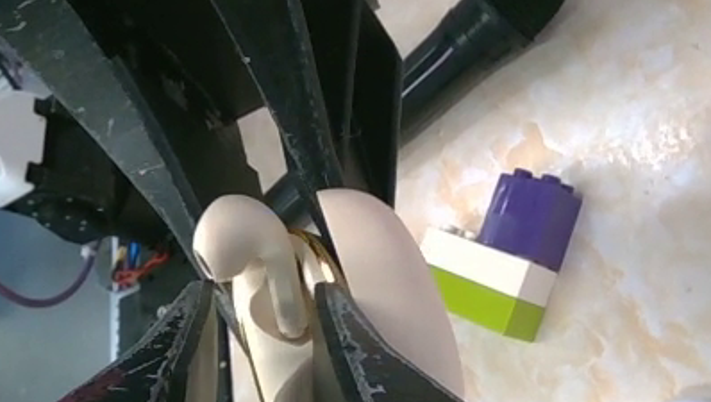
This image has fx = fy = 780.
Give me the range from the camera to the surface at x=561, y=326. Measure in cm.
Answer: About 39.8 cm from the camera.
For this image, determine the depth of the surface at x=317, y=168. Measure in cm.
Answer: Looks like 15.7 cm.
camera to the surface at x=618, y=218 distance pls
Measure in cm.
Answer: It's 39.5 cm away.
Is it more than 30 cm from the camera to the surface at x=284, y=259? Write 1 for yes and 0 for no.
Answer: 0
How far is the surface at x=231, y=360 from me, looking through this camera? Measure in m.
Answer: It's roughly 0.535 m from the lens.
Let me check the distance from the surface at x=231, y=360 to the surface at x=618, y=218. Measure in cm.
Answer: The distance is about 27.8 cm.
